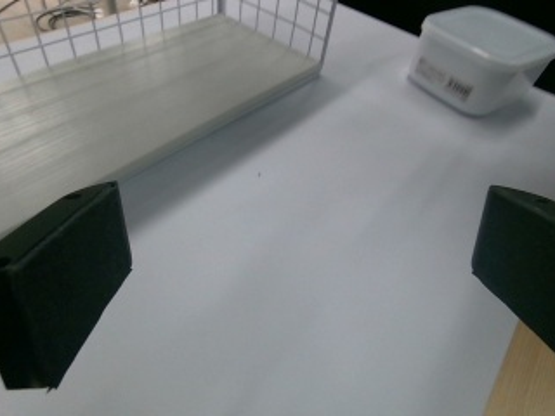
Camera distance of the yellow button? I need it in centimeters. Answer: I can't see the yellow button here.
Give the pixel coordinates of a white container. Answer: (484, 56)
For my depth test, please say which of the spot at pixel (241, 167) and the spot at pixel (174, 309) is the farther object. Answer: The spot at pixel (241, 167) is the more distant one.
Is the separation between the spot at pixel (385, 219) and the camera under 44 centimeters? True or false? Answer: true
